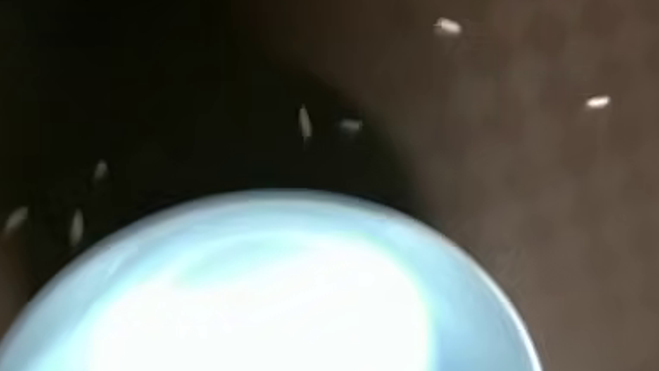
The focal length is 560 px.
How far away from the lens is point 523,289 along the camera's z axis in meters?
0.167

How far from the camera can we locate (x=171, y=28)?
14.6 centimetres

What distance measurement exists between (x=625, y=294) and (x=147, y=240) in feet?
0.474

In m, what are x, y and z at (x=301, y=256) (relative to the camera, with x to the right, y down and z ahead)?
(-0.008, 0.020, 0.154)

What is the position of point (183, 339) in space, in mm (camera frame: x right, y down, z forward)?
(-40, 42, 152)

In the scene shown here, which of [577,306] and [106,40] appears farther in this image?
[577,306]

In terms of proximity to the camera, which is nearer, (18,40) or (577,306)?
(18,40)

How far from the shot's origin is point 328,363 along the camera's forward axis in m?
0.159

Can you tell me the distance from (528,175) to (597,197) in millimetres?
24

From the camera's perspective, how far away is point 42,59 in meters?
0.143

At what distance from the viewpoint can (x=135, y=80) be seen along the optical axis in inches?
5.75

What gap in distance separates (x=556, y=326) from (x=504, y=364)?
43 mm

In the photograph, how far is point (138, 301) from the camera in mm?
149

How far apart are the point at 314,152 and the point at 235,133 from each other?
2.1 centimetres

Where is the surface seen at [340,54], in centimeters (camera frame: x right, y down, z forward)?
(0.3, -3.4, 15.1)

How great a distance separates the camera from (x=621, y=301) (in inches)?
6.75

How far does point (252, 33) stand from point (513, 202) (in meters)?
0.087

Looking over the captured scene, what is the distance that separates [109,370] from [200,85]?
0.259 feet

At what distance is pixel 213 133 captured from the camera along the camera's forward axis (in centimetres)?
15.0

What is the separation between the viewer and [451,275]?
149 mm

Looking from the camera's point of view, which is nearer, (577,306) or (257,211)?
(257,211)
